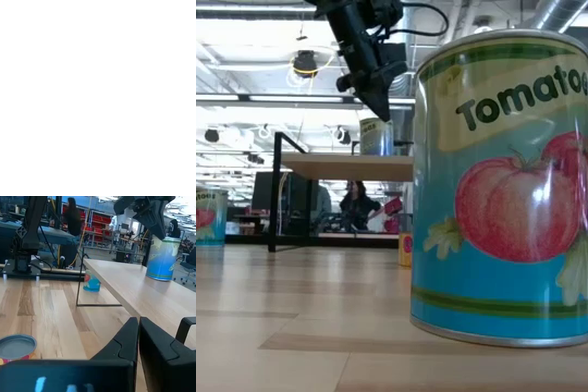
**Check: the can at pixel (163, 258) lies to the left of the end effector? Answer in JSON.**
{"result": false}

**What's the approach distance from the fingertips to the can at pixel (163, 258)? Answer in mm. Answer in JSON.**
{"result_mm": 314}

